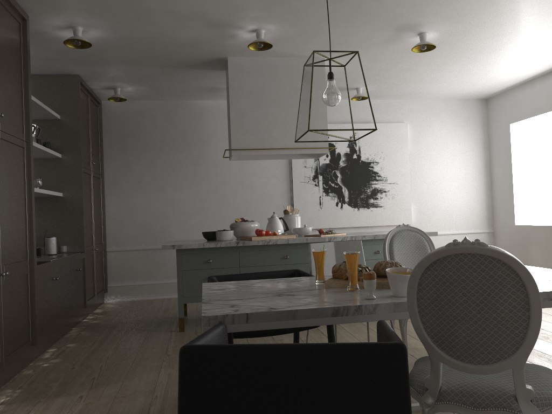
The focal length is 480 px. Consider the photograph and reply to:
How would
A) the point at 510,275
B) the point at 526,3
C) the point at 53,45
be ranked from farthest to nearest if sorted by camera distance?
the point at 53,45 > the point at 526,3 > the point at 510,275

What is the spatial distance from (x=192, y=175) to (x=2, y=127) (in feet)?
9.92

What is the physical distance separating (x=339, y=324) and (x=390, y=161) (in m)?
2.86

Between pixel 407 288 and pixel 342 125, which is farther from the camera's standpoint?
pixel 342 125

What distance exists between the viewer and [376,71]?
196 inches

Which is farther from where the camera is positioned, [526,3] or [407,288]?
[526,3]

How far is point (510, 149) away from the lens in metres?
5.98

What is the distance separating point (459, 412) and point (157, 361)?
7.23 ft

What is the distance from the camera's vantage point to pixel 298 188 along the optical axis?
5.96 meters

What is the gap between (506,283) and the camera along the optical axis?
131 cm

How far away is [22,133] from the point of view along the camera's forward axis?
3.16 metres

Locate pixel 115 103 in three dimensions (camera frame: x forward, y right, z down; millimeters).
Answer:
(5695, -1911, -1236)

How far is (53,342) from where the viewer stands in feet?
12.1

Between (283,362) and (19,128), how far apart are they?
9.03 ft

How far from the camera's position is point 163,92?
17.7 feet

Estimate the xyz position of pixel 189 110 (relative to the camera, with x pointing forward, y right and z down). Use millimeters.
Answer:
(5825, -1054, -1173)

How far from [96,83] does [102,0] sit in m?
1.99

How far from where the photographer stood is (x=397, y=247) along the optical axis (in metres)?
3.11

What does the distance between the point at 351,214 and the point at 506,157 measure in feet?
6.87

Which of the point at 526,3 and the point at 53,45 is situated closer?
the point at 526,3

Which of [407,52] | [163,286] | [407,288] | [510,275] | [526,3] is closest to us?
[510,275]

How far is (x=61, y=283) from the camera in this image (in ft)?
12.6

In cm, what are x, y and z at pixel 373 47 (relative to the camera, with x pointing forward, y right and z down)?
(423, 87, -141)
